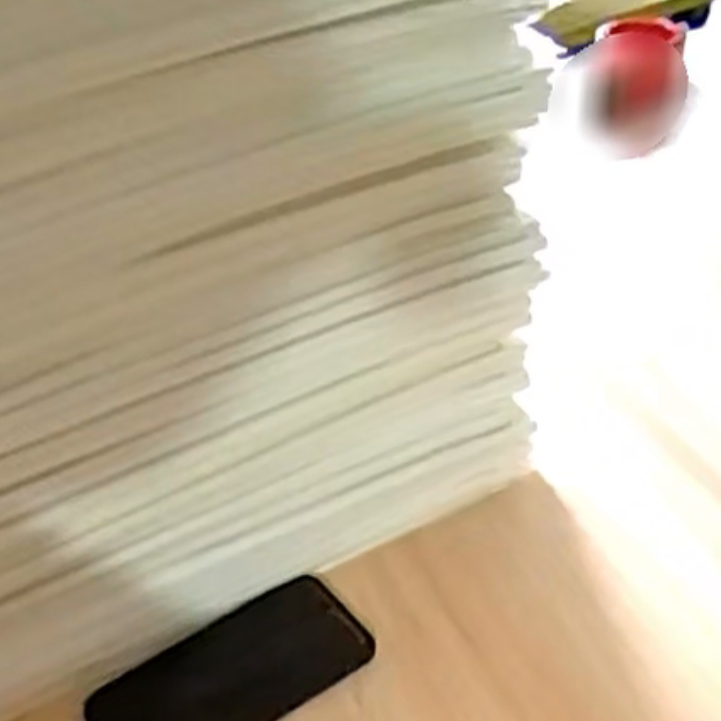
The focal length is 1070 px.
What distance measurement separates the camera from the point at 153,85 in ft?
1.411

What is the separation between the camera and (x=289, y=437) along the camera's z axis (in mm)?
583

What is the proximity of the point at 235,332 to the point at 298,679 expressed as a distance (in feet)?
0.662

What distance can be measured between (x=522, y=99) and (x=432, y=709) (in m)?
0.324

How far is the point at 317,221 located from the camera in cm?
52.2

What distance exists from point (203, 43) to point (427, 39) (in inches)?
4.21

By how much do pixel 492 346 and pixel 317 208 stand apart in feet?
0.530

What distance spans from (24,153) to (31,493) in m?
0.165

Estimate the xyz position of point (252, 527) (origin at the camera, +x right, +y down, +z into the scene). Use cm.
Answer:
(-6.0, 9.4, 60.4)

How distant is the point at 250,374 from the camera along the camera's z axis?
0.543 meters

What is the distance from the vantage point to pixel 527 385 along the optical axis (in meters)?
0.665

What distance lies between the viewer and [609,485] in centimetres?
68.6

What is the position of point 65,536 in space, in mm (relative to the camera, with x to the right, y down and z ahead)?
(-142, 87, 538)

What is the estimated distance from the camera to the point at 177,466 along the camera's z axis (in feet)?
1.812

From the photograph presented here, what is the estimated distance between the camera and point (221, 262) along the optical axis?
0.508 meters

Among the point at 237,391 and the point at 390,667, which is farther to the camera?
the point at 390,667

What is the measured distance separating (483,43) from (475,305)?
146mm

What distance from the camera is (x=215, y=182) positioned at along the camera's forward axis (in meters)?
0.480

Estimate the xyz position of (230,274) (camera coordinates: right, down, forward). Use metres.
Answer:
(-0.058, -0.037, 0.514)
